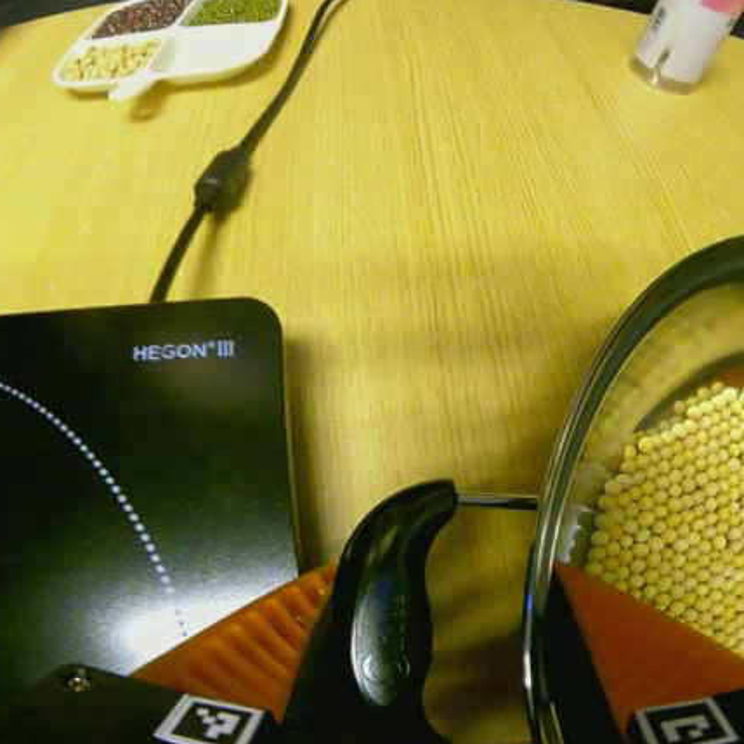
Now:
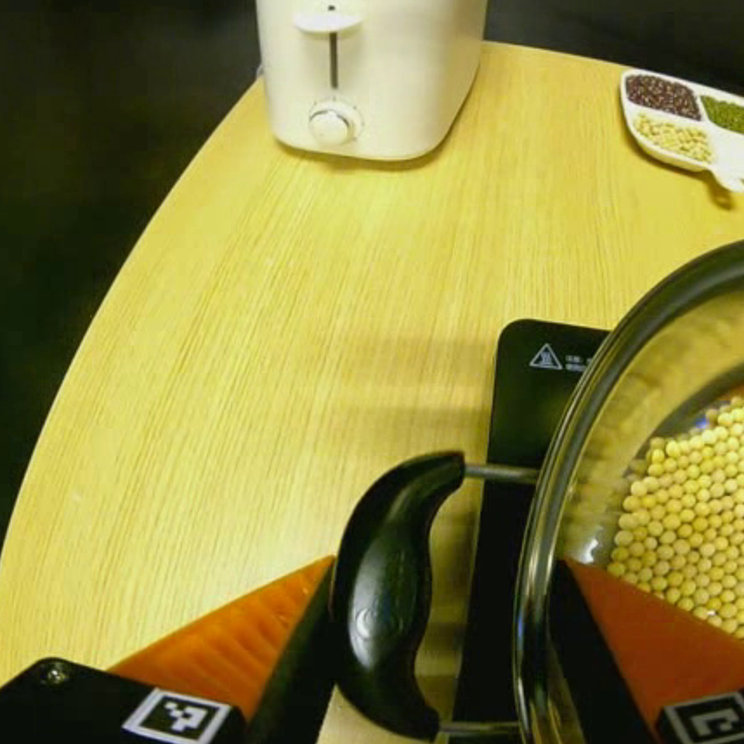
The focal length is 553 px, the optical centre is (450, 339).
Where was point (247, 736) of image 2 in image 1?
on the gripper
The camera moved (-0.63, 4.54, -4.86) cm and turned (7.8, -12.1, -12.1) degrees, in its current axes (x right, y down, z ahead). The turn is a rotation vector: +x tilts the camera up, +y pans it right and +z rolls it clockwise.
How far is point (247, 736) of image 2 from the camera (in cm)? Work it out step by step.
Match in image 1: it moves with the camera, so can't triangulate
Depth ≈ 6.3 cm
